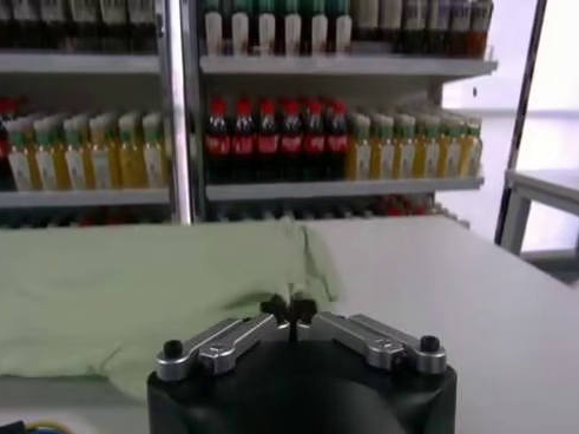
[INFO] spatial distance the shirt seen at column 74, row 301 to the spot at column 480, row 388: 15.4 in
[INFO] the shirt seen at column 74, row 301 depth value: 16.0 in
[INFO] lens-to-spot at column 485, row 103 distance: 68.0 in
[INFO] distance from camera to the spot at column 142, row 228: 24.0 in
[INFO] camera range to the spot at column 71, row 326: 14.3 in
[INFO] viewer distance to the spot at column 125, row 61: 40.4 in
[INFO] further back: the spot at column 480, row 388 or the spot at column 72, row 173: The spot at column 72, row 173
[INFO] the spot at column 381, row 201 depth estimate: 56.5 in
